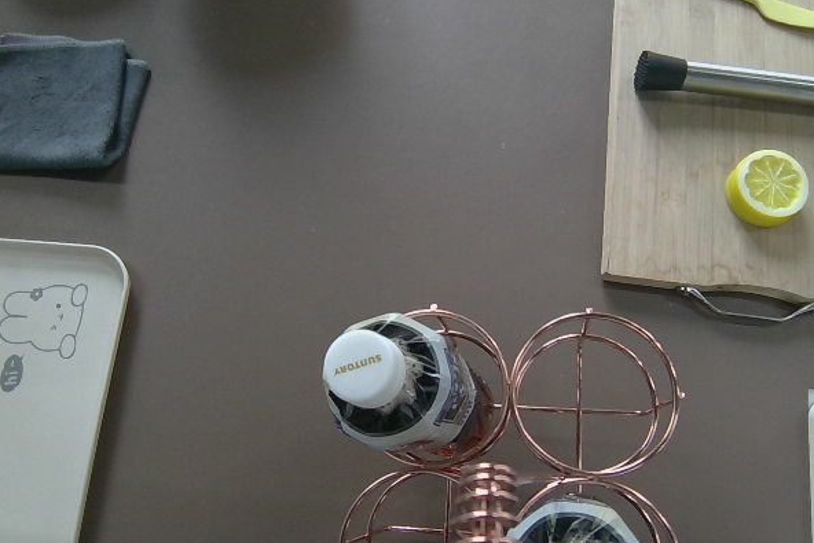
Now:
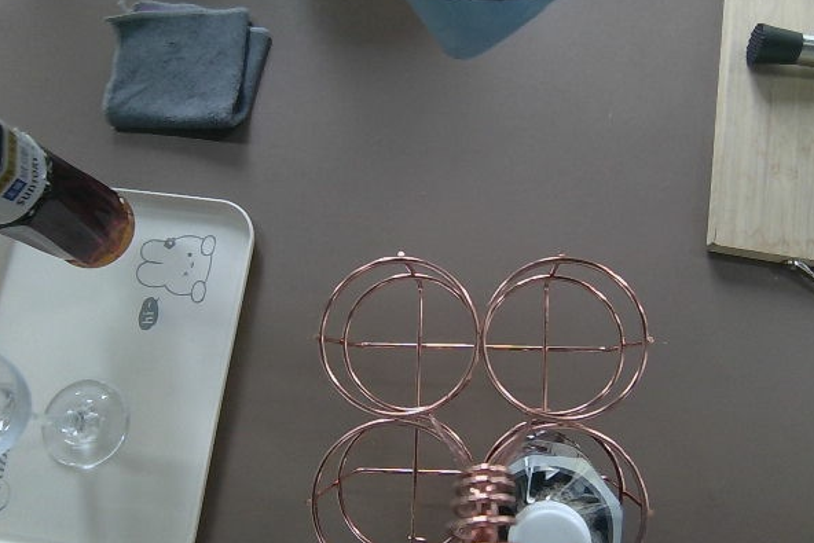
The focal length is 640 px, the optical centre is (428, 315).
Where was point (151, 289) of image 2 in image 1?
[15, 345]
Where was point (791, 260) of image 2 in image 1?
[683, 286]
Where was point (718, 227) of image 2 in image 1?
[611, 256]
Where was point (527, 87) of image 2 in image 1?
[417, 118]
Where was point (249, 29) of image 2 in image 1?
[126, 61]
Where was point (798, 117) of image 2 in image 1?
[686, 143]
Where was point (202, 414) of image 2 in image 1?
[74, 481]
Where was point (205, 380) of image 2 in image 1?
[77, 442]
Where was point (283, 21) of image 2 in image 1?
[161, 54]
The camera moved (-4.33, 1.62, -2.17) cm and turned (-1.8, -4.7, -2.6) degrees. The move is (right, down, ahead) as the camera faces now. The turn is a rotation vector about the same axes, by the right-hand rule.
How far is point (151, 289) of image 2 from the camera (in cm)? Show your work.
In image 1: (15, 345)
Lens distortion: small
With the camera's turn undone = (15, 345) rotated by (1.8, 4.7, 2.6) degrees = (86, 307)
Parallax in x = 86 − 151 = -65 px
Pixels from centre = 86 − 428 = -342 px
Depth = (focal length × move right − pixels from centre × move ahead) ÷ parallax = (640 × (-4.33) − (-342) × (-2.17)) ÷ (-65) = (-2771.2 − 742.14) ÷ (-65) = -3513.34 ÷ (-65) = 54.1 cm
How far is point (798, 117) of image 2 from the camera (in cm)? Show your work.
In image 1: (686, 143)
Lens distortion: small
With the camera's turn undone = (686, 143) rotated by (1.8, 4.7, 2.6) degrees = (760, 128)
Parallax in x = 760 − 798 = -38 px
Pixels from centre = 760 − 428 = 332 px
Depth = (focal length × move right − pixels from centre × move ahead) ÷ parallax = (640 × (-4.33) − 332 × (-2.17)) ÷ (-38) = (-2771.2 − (-720.44)) ÷ (-38) = -2050.76 ÷ (-38) = 54.0 cm
